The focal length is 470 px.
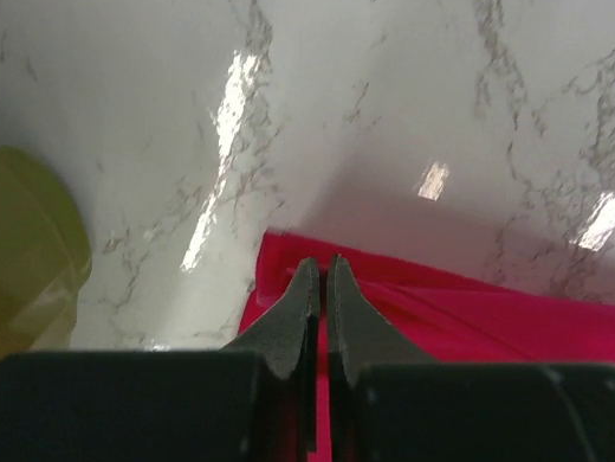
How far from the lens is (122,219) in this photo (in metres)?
0.221

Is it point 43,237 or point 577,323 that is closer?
point 43,237

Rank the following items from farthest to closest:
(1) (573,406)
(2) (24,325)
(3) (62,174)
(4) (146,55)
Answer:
(3) (62,174)
(4) (146,55)
(2) (24,325)
(1) (573,406)

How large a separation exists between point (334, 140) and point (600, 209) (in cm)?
12.9

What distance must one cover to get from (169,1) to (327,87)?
0.071m

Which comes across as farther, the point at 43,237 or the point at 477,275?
the point at 477,275

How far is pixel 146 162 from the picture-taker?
0.210 m

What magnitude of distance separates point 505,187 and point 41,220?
0.642 feet

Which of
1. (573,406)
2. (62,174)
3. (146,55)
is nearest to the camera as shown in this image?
(573,406)

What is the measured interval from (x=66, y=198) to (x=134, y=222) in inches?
1.20

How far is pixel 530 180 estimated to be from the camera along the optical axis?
20.4 centimetres

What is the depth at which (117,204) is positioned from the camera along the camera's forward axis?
0.716ft

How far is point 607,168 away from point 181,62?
193mm

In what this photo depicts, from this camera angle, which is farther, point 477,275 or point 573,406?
point 477,275

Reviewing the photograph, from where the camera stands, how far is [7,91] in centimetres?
20.0

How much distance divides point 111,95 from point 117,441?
7.70 inches

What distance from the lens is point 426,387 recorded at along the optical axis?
3.2 cm

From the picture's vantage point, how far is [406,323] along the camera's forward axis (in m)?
0.219

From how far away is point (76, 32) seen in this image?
18.9 centimetres

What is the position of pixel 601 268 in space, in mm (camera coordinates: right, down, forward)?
(144, 18, 220)

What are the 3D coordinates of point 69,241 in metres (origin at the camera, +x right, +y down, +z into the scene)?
(-0.102, 0.004, 0.203)

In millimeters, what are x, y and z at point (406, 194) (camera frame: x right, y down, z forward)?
(45, -17, 210)

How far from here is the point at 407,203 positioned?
211 millimetres
